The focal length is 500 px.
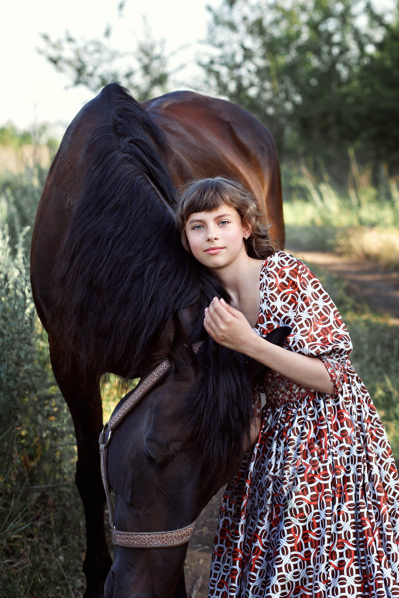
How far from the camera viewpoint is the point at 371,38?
1581 cm

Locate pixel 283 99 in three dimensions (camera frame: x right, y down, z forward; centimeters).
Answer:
(293, -692, 1753)

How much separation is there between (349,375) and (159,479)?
2.43 ft

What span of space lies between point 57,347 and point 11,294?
1.98ft

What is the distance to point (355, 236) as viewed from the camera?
798 centimetres

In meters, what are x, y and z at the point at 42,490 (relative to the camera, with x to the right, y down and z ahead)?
(-0.77, 0.93, 2.46)

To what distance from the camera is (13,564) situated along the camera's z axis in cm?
203

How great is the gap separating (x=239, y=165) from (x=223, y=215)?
218 centimetres

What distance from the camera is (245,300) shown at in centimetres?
160

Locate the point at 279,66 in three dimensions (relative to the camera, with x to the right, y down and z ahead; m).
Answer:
(2.64, -7.66, 16.64)

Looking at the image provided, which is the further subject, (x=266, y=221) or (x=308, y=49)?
(x=308, y=49)

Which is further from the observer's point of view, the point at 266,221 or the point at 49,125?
the point at 49,125

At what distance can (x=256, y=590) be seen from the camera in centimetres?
149

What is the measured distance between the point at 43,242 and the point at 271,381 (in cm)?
113

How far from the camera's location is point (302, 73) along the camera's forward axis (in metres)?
16.6

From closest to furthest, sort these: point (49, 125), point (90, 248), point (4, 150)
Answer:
point (90, 248) < point (49, 125) < point (4, 150)

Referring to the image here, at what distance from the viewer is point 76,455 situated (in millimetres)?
2736

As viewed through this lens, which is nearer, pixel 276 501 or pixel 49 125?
pixel 276 501

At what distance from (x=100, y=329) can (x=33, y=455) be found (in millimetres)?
1512

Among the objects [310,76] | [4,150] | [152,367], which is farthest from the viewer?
[310,76]

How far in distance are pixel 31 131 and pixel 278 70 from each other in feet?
46.9

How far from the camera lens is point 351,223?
8883mm

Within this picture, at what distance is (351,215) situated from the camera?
9133mm
